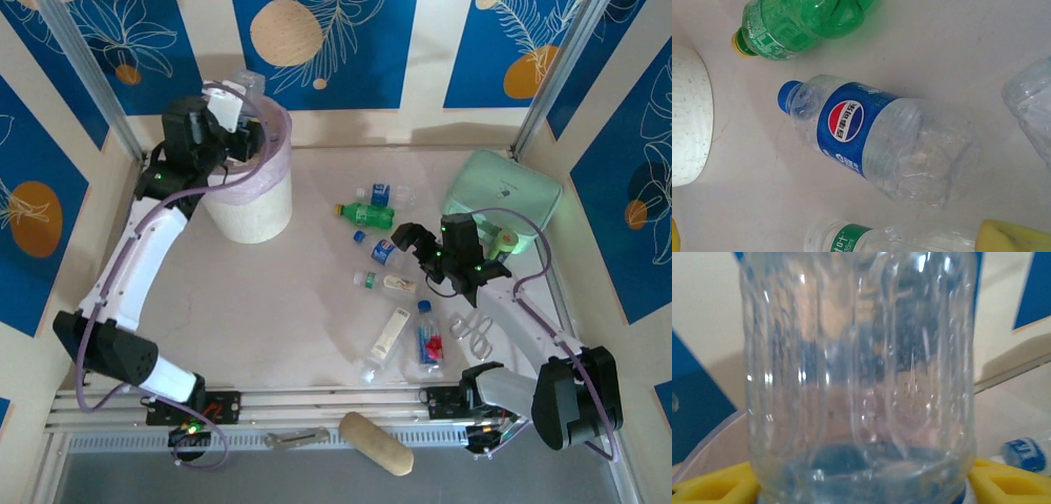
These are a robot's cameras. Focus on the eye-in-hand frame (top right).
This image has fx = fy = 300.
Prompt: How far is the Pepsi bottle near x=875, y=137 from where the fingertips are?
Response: 0.082 meters

